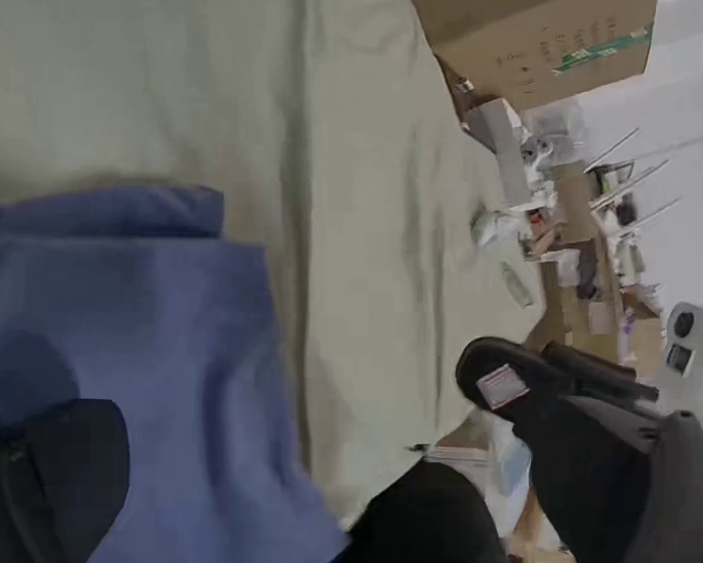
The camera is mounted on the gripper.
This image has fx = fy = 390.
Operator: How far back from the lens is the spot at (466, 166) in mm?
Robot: 627
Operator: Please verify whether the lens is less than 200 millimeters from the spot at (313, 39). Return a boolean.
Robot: false
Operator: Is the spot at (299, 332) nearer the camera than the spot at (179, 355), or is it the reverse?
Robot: spot at (179, 355)
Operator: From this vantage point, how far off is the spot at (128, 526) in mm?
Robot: 125
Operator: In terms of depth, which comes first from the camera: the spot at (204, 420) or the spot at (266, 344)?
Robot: spot at (204, 420)
